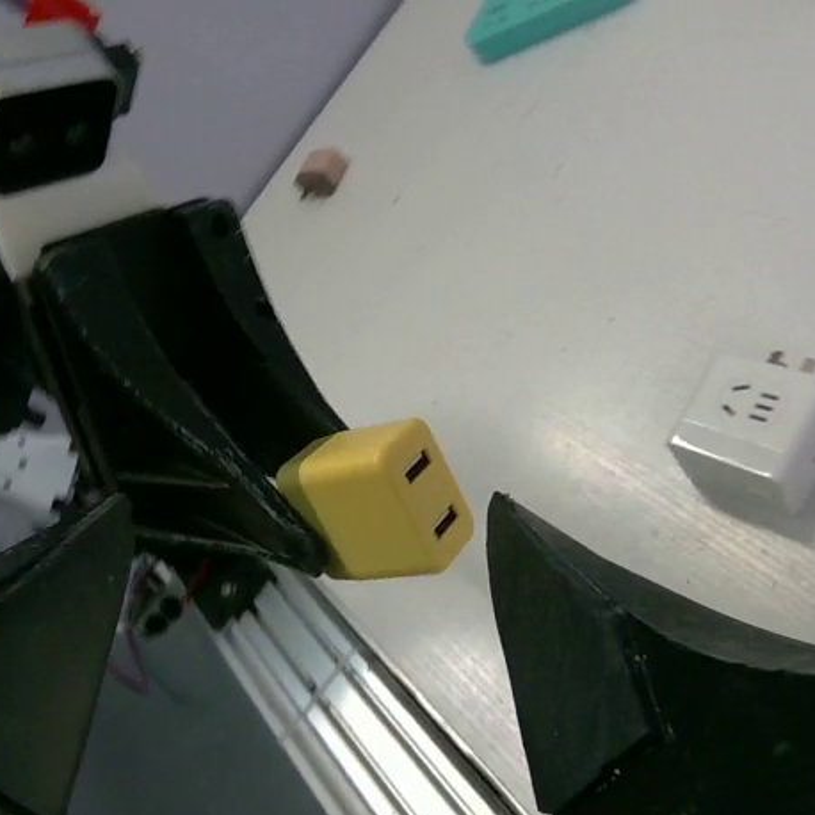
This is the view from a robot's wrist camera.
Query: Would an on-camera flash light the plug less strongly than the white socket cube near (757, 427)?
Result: no
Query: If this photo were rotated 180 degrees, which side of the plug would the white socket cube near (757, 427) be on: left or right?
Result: left
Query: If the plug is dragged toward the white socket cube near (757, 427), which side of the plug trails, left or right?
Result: left
